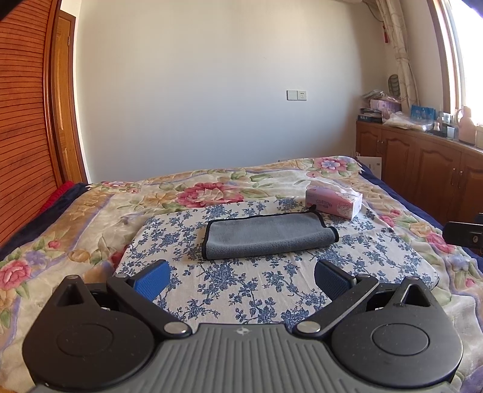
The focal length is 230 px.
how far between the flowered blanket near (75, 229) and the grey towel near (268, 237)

24.5 in

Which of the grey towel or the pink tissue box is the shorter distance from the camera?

the grey towel

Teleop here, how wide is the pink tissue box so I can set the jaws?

3.3 in

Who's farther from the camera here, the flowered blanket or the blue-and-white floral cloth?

the flowered blanket

